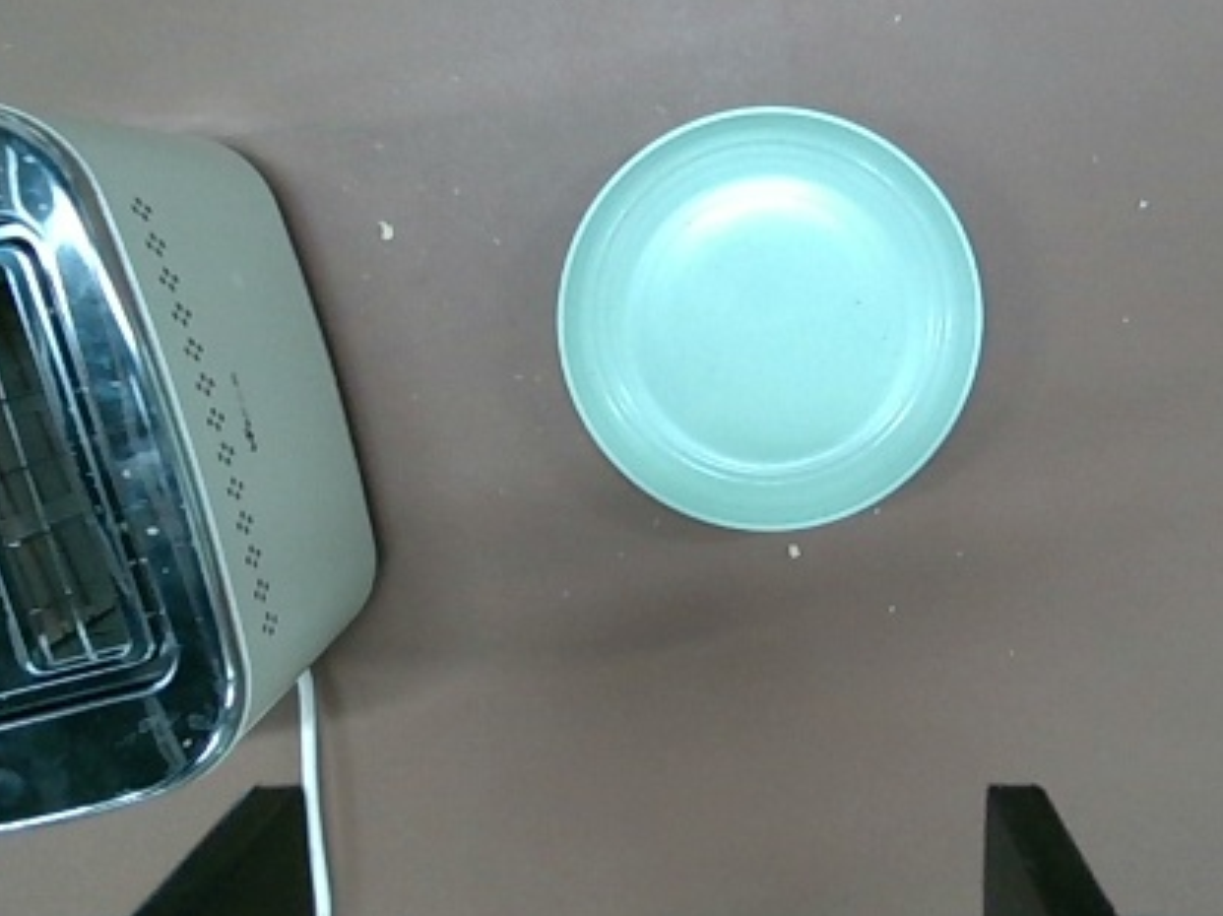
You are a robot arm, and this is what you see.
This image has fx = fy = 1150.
Find the blue plate near <769, 302> in the image. Is the toaster to the right or left of it?
left
Does the blue plate near <769, 302> measure over 3 inches across? Write 1 for yes and 0 for no.
1
Compared with the blue plate near <769, 302>, is the toaster closer to the camera or farther from it?
closer
